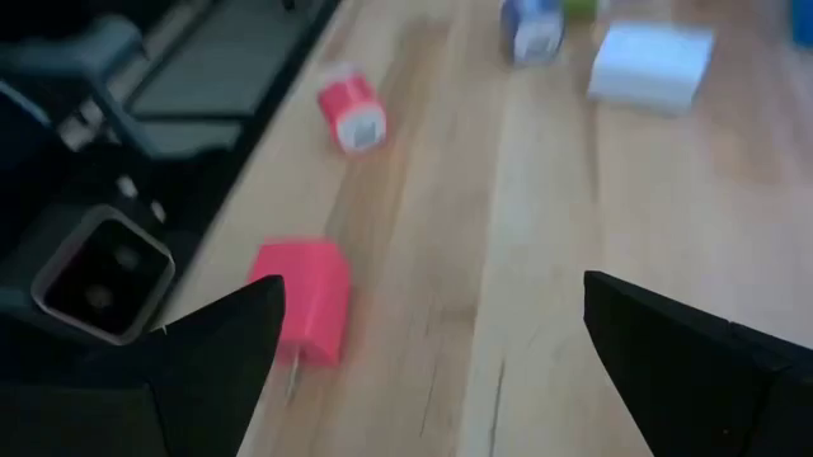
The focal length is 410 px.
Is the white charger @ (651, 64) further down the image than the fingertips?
No.
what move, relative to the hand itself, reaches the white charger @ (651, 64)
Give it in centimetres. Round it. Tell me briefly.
11cm right, 6cm up and 11cm forward, relative to the hand.
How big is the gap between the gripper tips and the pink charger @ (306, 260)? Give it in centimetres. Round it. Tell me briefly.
Approximately 7cm.
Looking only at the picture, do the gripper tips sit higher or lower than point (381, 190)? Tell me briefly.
The gripper tips are lower in the picture.
